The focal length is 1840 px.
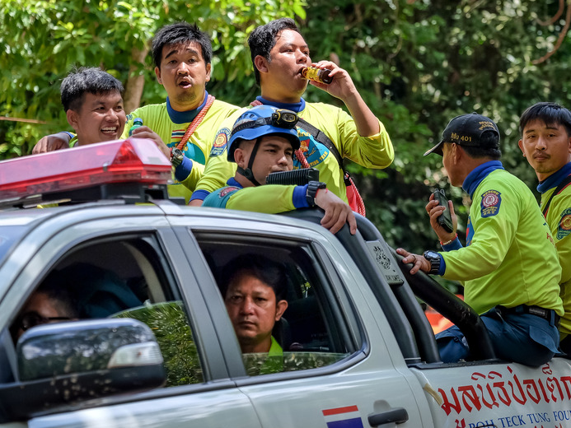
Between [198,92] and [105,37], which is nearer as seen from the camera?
[198,92]

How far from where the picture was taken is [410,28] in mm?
23250

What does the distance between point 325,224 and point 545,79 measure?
20846 millimetres

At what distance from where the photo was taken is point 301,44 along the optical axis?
9.37 metres

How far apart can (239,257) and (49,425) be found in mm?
1595

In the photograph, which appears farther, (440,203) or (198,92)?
(198,92)

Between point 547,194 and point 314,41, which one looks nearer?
point 547,194

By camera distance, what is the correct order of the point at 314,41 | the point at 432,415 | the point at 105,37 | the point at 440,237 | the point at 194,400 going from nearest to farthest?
1. the point at 194,400
2. the point at 432,415
3. the point at 440,237
4. the point at 105,37
5. the point at 314,41

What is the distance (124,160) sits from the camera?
5002 mm

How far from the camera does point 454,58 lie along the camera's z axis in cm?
2730

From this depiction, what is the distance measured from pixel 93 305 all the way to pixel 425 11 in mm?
22607

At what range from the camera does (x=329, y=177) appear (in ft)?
28.6

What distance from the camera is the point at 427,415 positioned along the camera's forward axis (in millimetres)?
5851

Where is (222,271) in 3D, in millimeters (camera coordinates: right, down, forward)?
(-183, 167, 5375)

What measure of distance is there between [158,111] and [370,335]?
13.4ft

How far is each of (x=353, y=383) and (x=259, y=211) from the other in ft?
4.17

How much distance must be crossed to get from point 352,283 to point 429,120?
20530mm

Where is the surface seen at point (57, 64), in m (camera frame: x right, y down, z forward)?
(-1.91, -1.25, 15.38)

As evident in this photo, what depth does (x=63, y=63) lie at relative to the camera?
602 inches

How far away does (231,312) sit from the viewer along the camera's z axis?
17.7 feet

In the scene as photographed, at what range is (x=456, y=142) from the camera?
26.8 feet

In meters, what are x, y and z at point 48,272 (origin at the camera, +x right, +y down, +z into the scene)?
(-0.57, 0.14, 4.40)

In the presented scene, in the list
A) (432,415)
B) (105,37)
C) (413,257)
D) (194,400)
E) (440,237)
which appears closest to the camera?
(194,400)
